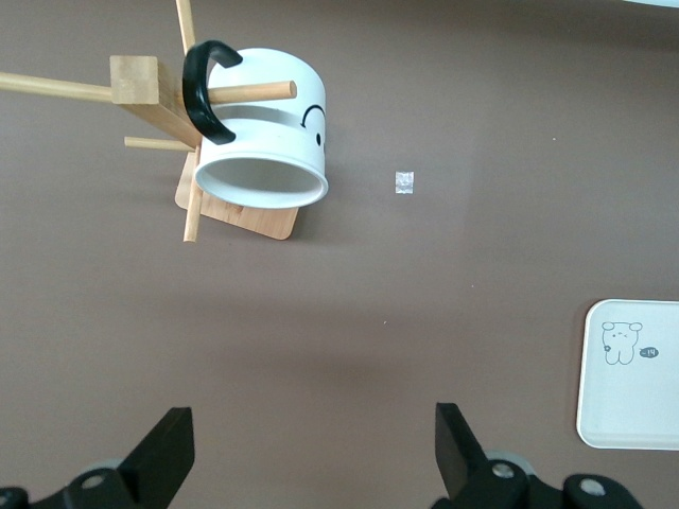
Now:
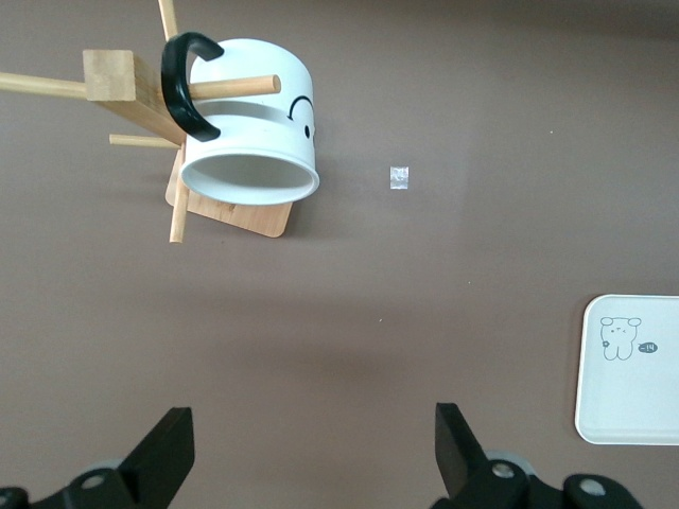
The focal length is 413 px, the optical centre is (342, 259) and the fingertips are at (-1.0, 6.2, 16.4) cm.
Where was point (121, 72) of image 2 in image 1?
[145, 77]
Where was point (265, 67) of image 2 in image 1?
[282, 74]
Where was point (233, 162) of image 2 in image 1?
[246, 166]
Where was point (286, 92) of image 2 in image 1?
[301, 99]
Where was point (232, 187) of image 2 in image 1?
[243, 190]
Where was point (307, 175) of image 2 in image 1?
[317, 181]
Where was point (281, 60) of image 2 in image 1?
[297, 69]
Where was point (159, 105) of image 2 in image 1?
[179, 109]
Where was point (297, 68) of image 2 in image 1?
[312, 77]
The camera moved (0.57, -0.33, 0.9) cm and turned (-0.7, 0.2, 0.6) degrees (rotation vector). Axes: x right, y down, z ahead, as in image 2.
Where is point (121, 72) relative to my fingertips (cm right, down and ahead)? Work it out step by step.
Same point in image 1: (145, 77)
Lens distortion: small
With the camera's turn undone = (145, 77) rotated by (0.7, -0.2, -0.6) degrees = (140, 73)
Shift in x = 140 - 121 = 19 px
Pixels from centre = 140 - 342 = -202 px
Depth = (focal length * move right - pixels from centre * move ahead) / shift = (413 * 0.57 - (-202) * 0.9) / 19 = (235.41 - (-181.8)) / 19 = 417.21 / 19 = 22.0 cm
Right of the camera ~ -12.0 cm
Down from the camera ~ -10.0 cm
From the fingertips = (right, down, depth) - fingertips = (-12.0, -10.0, 22.0) - (-1.0, 6.2, 16.4) = (-11.0, -16.2, 5.6) cm
Is that point where the fingertips would close? no
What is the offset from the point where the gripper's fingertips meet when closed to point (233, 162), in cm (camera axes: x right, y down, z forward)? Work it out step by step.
Same point in image 1: (246, 166)
Lens distortion: small
With the camera's turn undone = (246, 166) rotated by (0.7, -0.2, -0.6) degrees = (243, 162)
Shift in x = 243 - 233 = 10 px
Pixels from centre = 243 - 342 = -99 px
Depth = (focal length * move right - pixels from centre * move ahead) / shift = (413 * 0.57 - (-99) * 0.9) / 10 = (235.41 - (-89.1)) / 10 = 324.51 / 10 = 32.5 cm
Right of the camera = (x - centre x) * depth / focal length = (233 - 342) * 32.5 / 413 = -8.6 cm
Down from the camera = (y - centre y) * depth / focal length = (162 - 259) * 32.5 / 413 = -7.6 cm
From the fingertips = (right, down, depth) - fingertips = (-8.6, -7.6, 32.5) - (-1.0, 6.2, 16.4) = (-7.6, -13.8, 16.1) cm
Is that point where the fingertips would close? no
